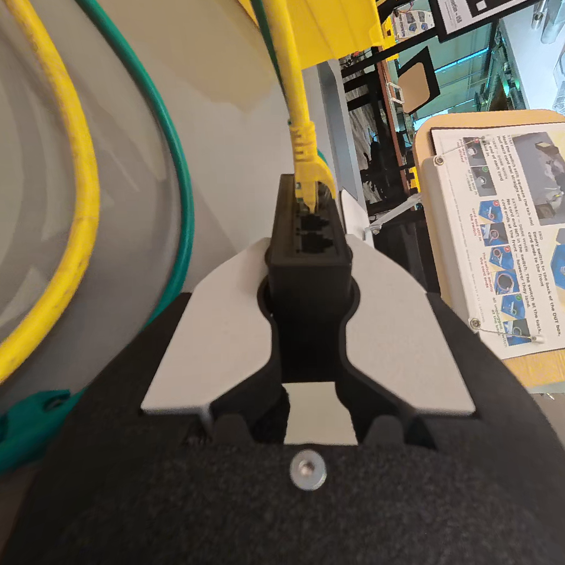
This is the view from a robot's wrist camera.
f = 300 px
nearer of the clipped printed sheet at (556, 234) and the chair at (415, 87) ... clipped printed sheet
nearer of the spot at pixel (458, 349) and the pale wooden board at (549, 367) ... spot at pixel (458, 349)
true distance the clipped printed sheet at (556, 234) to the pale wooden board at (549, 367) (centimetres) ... 15.9
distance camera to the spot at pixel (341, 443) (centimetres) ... 27.6
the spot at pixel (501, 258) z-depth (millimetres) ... 327
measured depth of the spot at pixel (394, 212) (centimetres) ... 43.0
